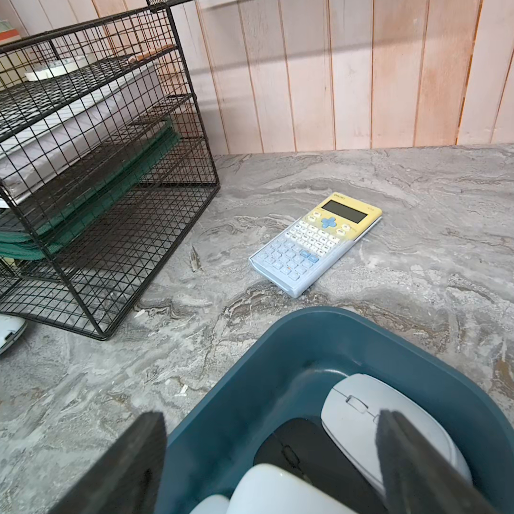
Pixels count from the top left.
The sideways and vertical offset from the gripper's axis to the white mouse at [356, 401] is 2 inches to the right and 4 inches down.
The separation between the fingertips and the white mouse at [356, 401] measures 6 inches.
